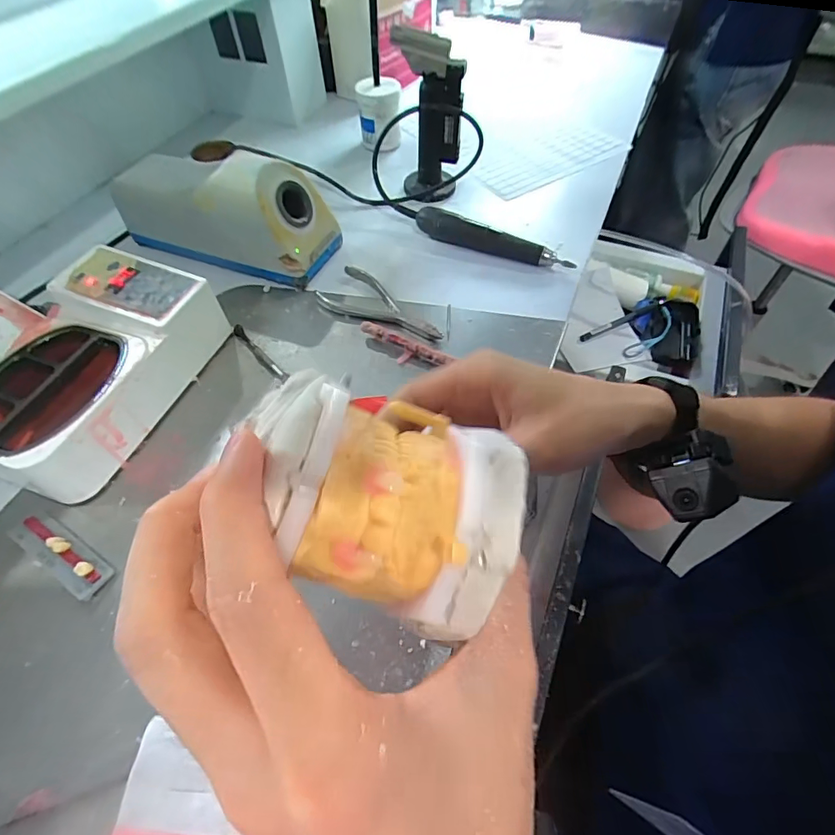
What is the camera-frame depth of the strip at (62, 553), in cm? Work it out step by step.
Edge pixels: (24, 518), (101, 589)
True span parallel to the image plane ≈ 6.8 cm
Apparent span = sqrt((101 - 24)^2 + (589 - 518)^2) = 105 px
Focal length ≈ 460 px
Distance = focal length * true span / apparent span = 460 * 6.8 / 105 = 29.8 cm
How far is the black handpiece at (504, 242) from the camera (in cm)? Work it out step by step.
Edge pixels: (418, 210), (575, 268)
True span parallel to the image plane ≈ 17.1 cm
Apparent span = sqrt((575 - 418)^2 + (268 - 210)^2) = 167 px
Distance = focal length * true span / apparent span = 460 * 17.1 / 167 = 47.1 cm
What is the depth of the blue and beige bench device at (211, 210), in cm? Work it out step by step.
Edge pixels: (113, 180), (342, 242)
True span parallel to the image plane ≈ 23.2 cm
Apparent span = sqrt((342 - 113)^2 + (242 - 180)^2) = 237 px
Distance = focal length * true span / apparent span = 460 * 23.2 / 237 = 45.0 cm
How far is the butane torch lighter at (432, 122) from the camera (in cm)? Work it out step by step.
Edge pixels: (425, 31), (440, 201)
True span parallel to the image plane ≈ 17.9 cm
Apparent span = sqrt((440 - 425)^2 + (201 - 31)^2) = 171 px
Distance = focal length * true span / apparent span = 460 * 17.9 / 171 = 48.2 cm
